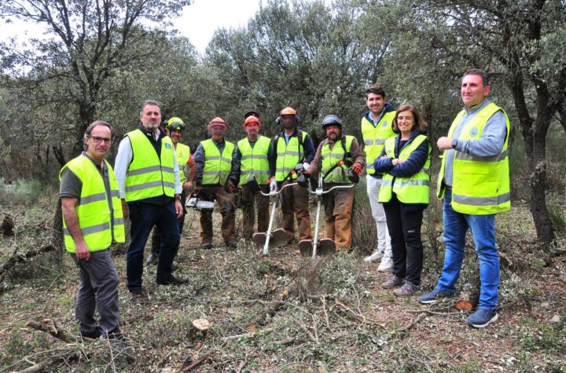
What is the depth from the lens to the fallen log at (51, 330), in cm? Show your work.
Opposite edges: (28, 321), (76, 341)
Real size across the view ≈ 39.9 cm
Size in pixels = √((76 - 28)² + (341 - 321)²) = 52 px
Focal length ≈ 410 px
Depth = focal length · real size / size in pixels = 410 · 39.9 / 52 = 314.6 cm
